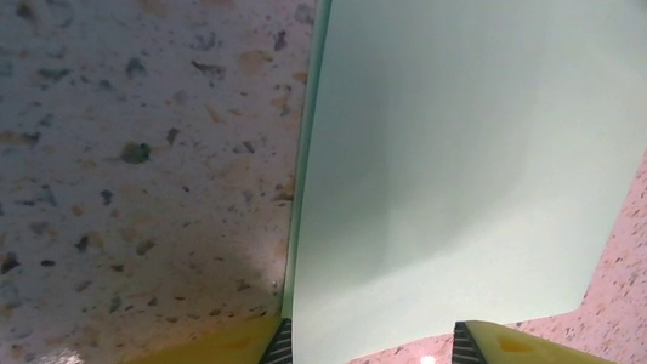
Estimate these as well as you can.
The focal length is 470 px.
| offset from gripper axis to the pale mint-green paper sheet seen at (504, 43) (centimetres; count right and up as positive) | [2, 5] |
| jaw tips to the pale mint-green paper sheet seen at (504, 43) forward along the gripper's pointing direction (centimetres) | 2 |
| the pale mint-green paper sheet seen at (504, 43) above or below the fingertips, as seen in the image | above |
